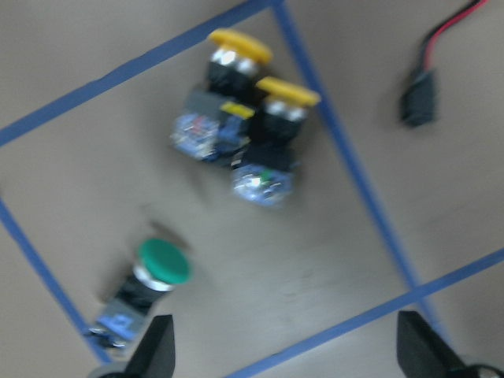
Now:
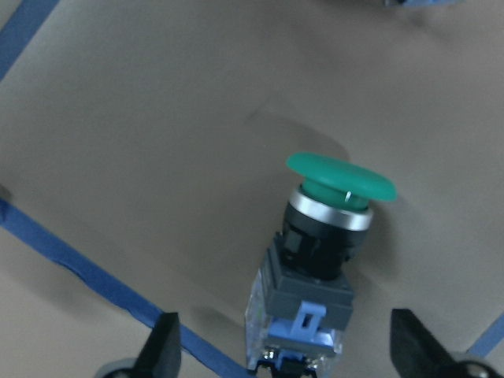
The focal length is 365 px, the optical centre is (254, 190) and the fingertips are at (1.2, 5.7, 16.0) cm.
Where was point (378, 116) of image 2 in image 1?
[214, 233]
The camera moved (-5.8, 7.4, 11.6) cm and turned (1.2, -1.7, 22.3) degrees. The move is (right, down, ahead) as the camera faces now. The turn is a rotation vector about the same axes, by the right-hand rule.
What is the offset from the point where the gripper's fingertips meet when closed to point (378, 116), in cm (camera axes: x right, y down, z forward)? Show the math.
Match in image 1: (214, 233)
Lens distortion: small
With the camera's turn undone = (214, 233) rotated by (-1.2, 1.7, -22.3) degrees = (245, 250)
Parallax in y = 250 - 116 = 134 px
Pixels from centre = 250 - 190 = 60 px
Depth = (focal length * move down - pixels from centre * move ahead) / parallax = (365 * 7.4 - 60 * 11.6) / 134 = (2701 - 696) / 134 = 2005 / 134 = 15.0 cm
Right of the camera = (x - centre x) * depth / focal length = (378 - 254) * 15.0 / 365 = 5.1 cm
Down from the camera = (y - centre y) * depth / focal length = (116 - 190) * 15.0 / 365 = -3.0 cm
Offset = (right, down, depth) - fingertips = (5.1, -3.0, 15.0) - (1.2, 5.7, 16.0) = (3.9, -8.7, -1.0) cm
Would closing now pinch that exact spot? no
